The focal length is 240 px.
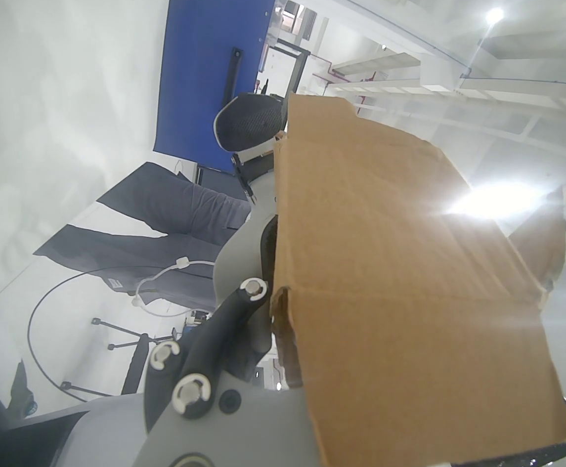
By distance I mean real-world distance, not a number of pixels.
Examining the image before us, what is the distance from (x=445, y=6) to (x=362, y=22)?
1637mm

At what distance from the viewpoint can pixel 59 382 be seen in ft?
4.593

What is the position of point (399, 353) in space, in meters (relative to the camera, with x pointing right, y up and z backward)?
(0.030, -0.031, -0.060)

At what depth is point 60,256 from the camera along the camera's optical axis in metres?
0.739

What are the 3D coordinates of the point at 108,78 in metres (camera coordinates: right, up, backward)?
(-0.223, 0.197, -0.289)

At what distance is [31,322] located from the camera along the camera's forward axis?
3.690ft

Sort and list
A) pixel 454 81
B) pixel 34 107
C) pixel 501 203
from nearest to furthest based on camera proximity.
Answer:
pixel 34 107, pixel 501 203, pixel 454 81

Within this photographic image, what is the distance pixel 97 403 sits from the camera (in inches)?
16.08

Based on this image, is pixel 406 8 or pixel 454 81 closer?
pixel 406 8

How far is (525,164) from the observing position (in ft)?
12.557

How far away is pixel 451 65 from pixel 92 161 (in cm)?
681.3

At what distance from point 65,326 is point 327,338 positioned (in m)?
2.057

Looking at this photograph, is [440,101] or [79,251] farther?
[440,101]

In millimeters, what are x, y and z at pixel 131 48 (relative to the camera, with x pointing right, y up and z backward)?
(-217, 265, -324)

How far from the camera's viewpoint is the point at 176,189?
84.6 centimetres

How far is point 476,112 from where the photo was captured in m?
4.724

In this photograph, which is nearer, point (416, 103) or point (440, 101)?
point (440, 101)

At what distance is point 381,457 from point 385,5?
21.517 feet

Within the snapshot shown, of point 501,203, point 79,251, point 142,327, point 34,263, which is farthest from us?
point 501,203

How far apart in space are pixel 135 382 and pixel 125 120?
2201mm

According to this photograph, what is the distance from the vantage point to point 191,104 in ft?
1.686

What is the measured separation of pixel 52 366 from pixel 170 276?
55.11 inches

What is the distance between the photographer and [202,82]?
50.1 centimetres
